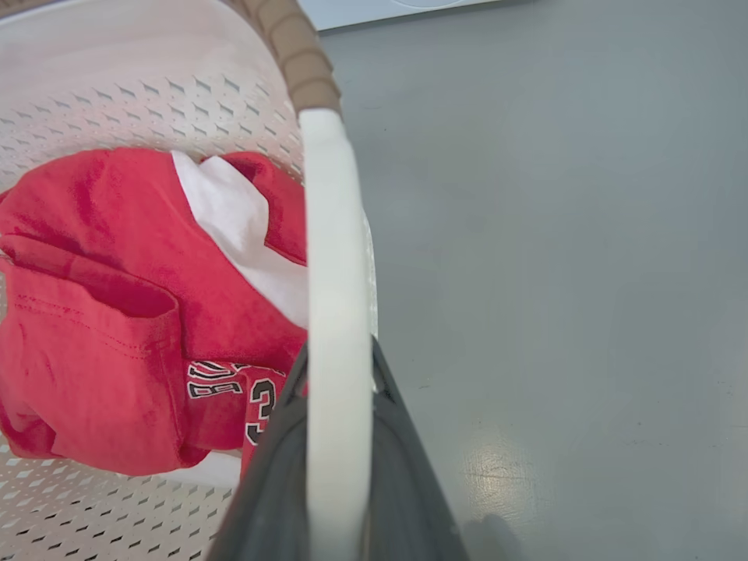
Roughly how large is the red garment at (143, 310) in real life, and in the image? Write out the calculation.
True size ≈ 15.5 cm
Opposite edges: (132, 149), (154, 472)
Apparent size = √((154 - 132)² + (472 - 149)²) = 324 px
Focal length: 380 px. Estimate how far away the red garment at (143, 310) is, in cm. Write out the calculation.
Depth = focal length · true size / apparent size = 380 · 15.5 / 324 = 18.2 cm
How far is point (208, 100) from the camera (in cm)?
14.1
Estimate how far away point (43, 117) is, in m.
0.156
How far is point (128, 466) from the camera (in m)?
0.181
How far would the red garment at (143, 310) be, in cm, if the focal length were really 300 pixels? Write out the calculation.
Depth = focal length · true size / apparent size = 300 · 15.5 / 324 = 14.4 cm
